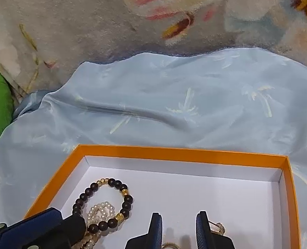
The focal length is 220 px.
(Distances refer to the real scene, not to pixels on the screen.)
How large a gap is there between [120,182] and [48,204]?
0.073 m

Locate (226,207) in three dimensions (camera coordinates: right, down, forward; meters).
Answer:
(0.058, 0.065, 0.156)

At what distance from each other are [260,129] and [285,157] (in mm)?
61

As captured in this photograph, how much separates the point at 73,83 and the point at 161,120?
0.180 m

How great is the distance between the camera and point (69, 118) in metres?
0.325

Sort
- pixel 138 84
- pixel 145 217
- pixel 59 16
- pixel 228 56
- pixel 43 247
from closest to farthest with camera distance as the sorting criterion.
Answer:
pixel 43 247
pixel 145 217
pixel 228 56
pixel 138 84
pixel 59 16

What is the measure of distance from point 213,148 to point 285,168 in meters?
0.080

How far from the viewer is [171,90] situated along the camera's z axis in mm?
270

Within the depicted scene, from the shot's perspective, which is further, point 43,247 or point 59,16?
point 59,16

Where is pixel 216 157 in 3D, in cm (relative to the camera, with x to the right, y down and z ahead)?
(5.2, 2.7, 17.5)

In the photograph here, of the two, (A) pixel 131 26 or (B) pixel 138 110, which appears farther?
(A) pixel 131 26

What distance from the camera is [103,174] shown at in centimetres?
22.1

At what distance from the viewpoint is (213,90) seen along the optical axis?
0.249m

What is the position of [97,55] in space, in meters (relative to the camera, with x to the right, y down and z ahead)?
(-0.100, -0.125, 0.368)

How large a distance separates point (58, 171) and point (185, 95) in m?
0.165

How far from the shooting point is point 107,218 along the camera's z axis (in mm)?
169

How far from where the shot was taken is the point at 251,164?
0.165 m

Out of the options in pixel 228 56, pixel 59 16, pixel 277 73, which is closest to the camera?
pixel 277 73

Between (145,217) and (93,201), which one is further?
(93,201)

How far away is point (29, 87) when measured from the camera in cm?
45.1

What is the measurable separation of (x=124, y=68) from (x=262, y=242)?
289 millimetres

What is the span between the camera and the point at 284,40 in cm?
25.1

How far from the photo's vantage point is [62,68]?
393 mm
